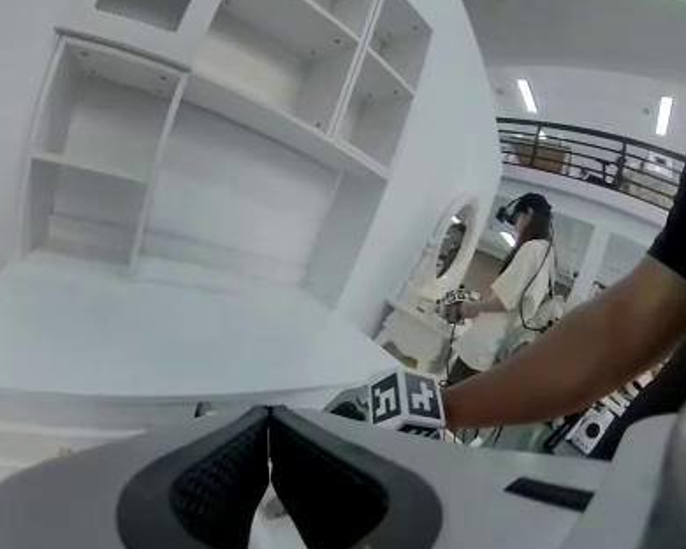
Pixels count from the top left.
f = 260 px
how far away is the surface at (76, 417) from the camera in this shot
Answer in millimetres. About 206 mm.
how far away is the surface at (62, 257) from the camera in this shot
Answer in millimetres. About 410 mm.
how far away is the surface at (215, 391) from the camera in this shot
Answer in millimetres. About 352 mm.
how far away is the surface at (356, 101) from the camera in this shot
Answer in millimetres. About 974 mm.
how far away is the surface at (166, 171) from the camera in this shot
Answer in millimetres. About 631 mm.
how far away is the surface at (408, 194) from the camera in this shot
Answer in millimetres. About 1412 mm.
